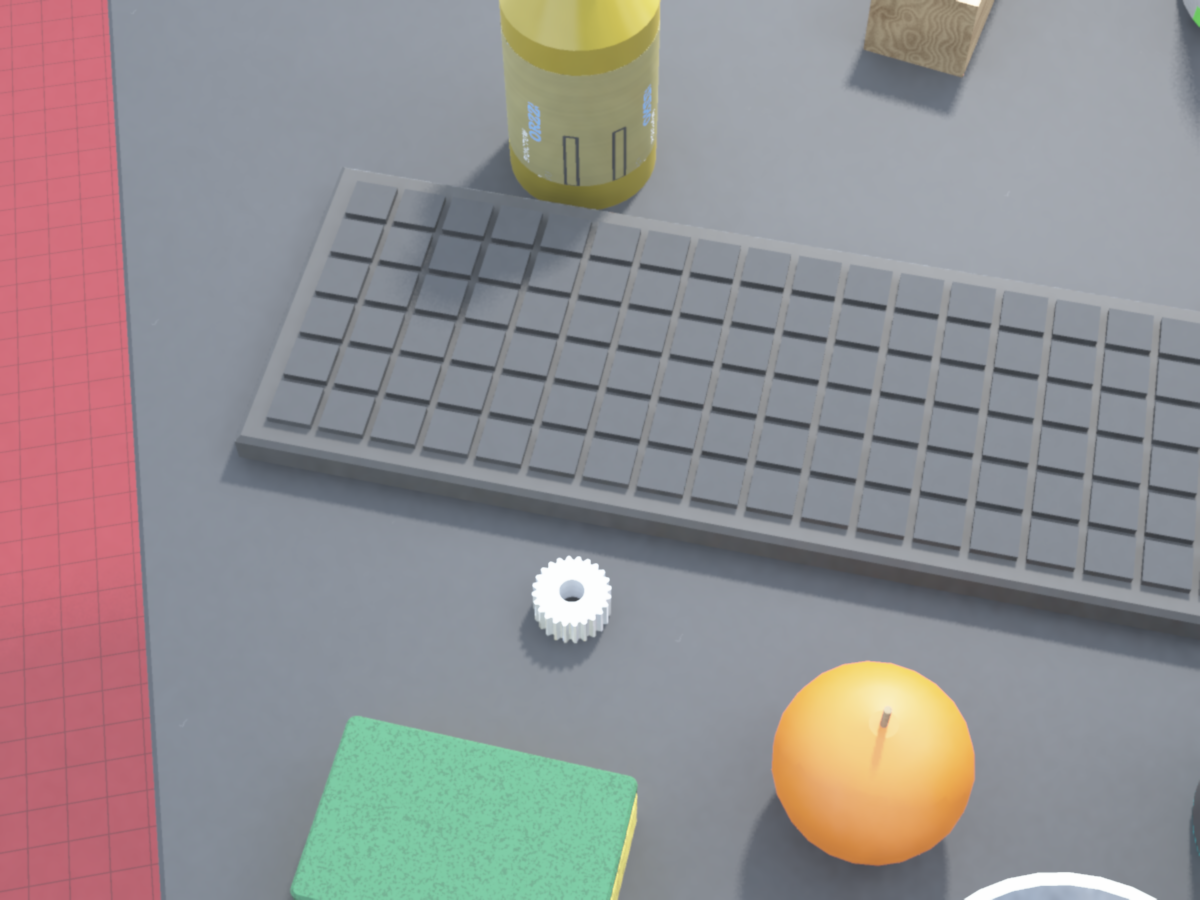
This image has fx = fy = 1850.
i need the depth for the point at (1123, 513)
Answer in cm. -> The depth is 62.6 centimetres.
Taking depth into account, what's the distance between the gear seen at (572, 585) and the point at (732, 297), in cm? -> Around 13.0 centimetres, point to point.
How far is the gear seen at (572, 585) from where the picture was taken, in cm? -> Looks like 62.3 centimetres.
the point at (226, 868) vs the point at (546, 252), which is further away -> Looks like the point at (546, 252).
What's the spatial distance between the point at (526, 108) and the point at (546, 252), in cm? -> The distance is about 5.3 centimetres.
